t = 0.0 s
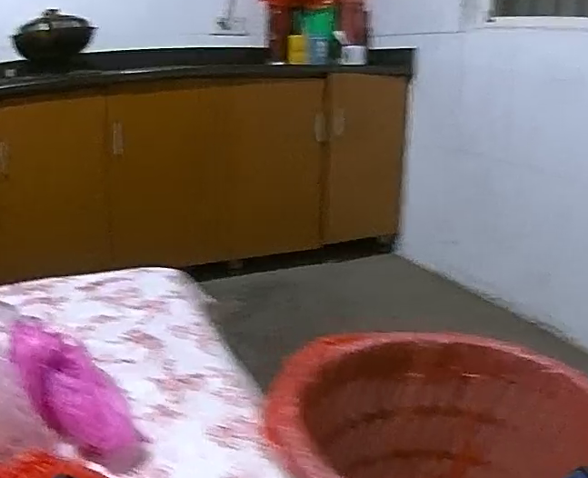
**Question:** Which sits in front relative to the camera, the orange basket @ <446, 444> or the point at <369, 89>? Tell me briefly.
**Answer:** the orange basket @ <446, 444>

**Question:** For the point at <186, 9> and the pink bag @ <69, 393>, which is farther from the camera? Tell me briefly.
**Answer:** Farther: the point at <186, 9>

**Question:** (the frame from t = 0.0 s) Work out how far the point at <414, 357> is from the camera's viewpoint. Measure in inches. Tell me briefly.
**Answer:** Roughly 20.2 inches from the viewpoint.

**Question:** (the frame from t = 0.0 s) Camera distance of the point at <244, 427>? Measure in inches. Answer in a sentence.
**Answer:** It's 14.8 inches away.

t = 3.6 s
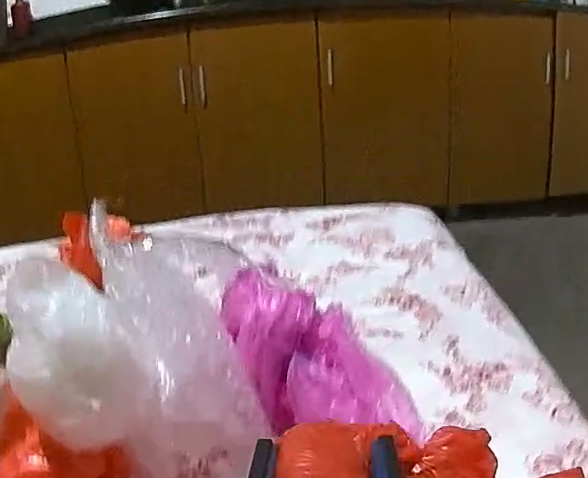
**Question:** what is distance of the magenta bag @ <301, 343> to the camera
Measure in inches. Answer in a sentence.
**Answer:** I'd say 9.5 inches.

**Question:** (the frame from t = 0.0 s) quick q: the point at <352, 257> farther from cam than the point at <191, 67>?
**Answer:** yes

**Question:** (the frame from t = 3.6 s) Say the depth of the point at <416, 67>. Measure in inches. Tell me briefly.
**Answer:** 66.1 inches from the camera.

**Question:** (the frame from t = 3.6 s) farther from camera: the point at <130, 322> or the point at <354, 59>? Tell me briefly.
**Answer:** the point at <354, 59>

